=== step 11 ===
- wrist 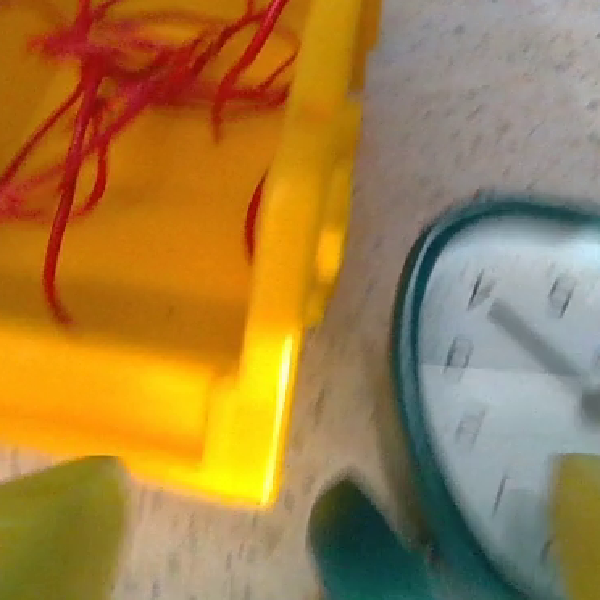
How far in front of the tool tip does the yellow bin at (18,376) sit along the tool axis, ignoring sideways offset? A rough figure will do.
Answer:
For the fingertips to be even with the yellow bin at (18,376), the arm must advance 0.03 m.
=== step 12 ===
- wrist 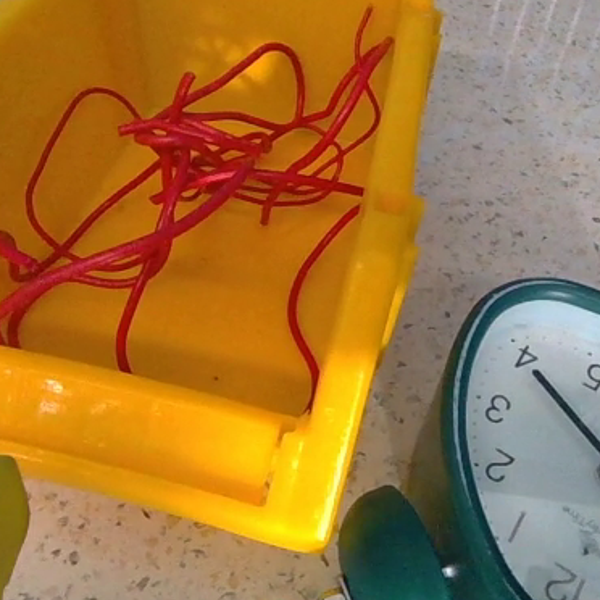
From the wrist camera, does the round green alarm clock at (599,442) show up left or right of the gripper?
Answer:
With the gripper as reference, the round green alarm clock at (599,442) sits to the right.
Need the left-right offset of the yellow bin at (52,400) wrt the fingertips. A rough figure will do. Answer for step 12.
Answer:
To line the gripper up with the yellow bin at (52,400), it needs to move 0.06 m to the left.
